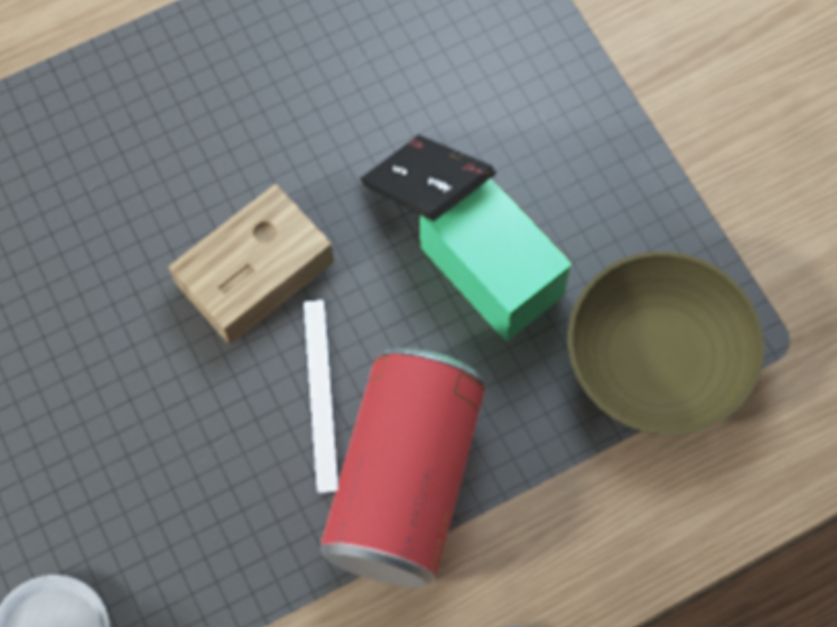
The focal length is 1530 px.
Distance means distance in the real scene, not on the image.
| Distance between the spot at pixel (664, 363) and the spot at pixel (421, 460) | 173 mm |
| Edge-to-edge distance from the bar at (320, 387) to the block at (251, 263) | 10 mm |
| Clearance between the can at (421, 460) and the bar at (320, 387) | 14 mm |
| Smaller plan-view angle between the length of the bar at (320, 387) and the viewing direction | 3° |
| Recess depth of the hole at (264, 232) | 6 mm |
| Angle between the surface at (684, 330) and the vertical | 89° |
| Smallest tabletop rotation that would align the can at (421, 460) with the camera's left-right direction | 75° |
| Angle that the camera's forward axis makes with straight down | 21° |
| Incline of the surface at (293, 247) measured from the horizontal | 0° |
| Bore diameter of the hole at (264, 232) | 14 mm |
